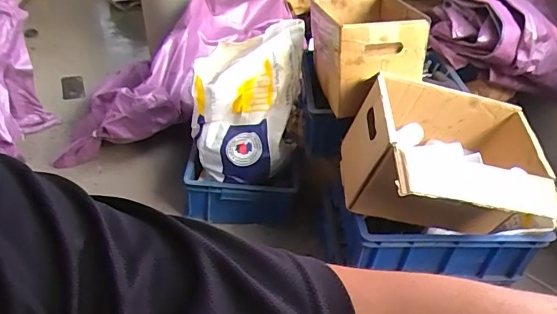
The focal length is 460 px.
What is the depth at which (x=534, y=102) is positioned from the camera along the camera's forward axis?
127.1cm

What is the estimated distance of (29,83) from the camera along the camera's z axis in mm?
1283

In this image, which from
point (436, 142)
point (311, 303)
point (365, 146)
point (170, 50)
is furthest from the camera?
point (170, 50)

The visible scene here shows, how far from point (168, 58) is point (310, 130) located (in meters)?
0.487

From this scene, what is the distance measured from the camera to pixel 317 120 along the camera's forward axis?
1.042 meters

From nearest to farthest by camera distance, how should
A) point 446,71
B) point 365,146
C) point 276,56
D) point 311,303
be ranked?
1. point 311,303
2. point 365,146
3. point 276,56
4. point 446,71

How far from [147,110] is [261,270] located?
106.4cm

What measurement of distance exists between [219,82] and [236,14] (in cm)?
51.6

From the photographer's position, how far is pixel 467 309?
20.1cm

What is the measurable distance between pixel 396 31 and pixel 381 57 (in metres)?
0.057

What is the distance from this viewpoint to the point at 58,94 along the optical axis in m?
1.622

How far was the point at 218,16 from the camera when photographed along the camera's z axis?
1521 millimetres

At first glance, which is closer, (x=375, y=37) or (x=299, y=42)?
(x=375, y=37)

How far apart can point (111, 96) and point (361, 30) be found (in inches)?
28.90

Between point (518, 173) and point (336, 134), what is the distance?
37.9 centimetres

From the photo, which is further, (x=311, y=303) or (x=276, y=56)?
(x=276, y=56)

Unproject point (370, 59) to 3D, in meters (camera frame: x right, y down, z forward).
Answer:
(0.188, -0.200, 0.935)

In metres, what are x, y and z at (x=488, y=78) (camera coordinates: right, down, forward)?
(0.552, -0.207, 1.197)

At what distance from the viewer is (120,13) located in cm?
211.5

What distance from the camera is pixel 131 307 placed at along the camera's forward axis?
0.187 m

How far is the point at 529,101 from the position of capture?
127.5 centimetres

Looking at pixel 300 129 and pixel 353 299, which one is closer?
pixel 353 299

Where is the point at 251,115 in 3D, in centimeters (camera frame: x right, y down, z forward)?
(-6.6, -10.1, 109.7)
